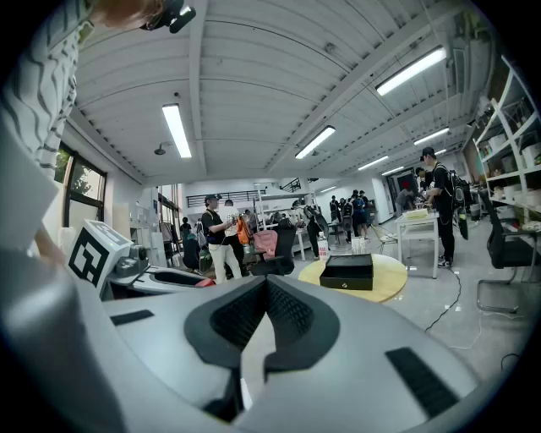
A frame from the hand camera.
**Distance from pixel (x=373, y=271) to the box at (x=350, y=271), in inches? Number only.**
4.4

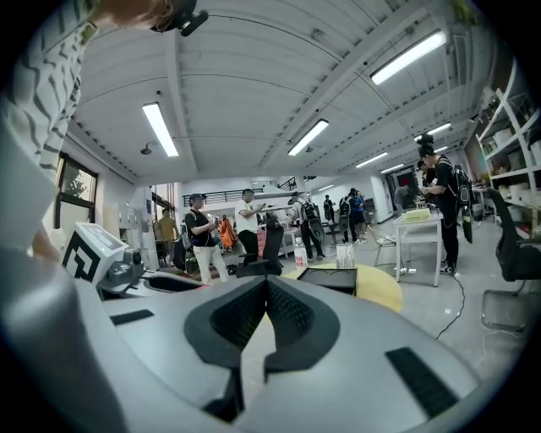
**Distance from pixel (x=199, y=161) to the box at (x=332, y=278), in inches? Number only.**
142.9

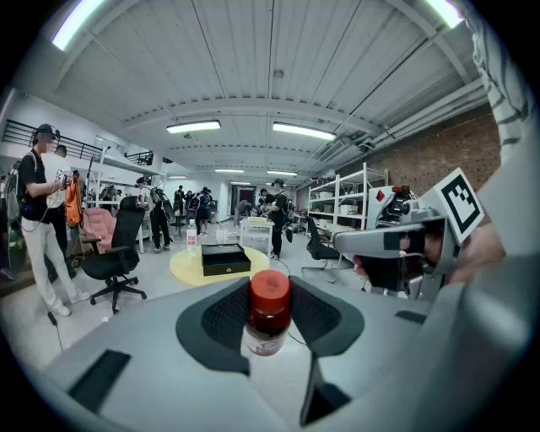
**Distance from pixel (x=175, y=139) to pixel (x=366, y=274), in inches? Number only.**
179.3

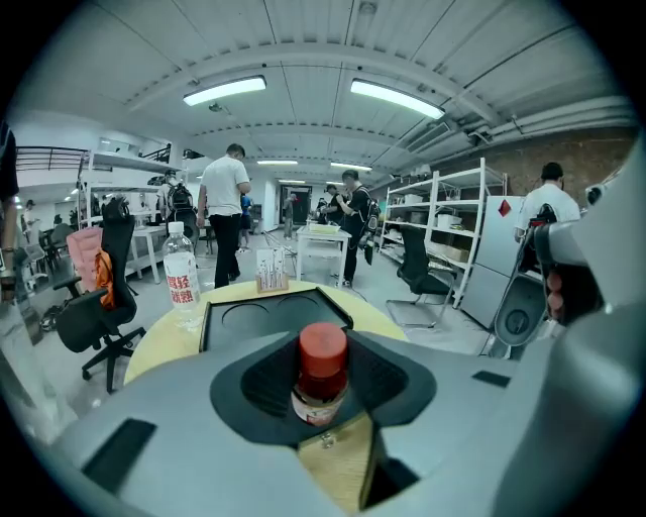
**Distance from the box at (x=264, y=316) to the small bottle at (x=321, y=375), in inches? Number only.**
8.0

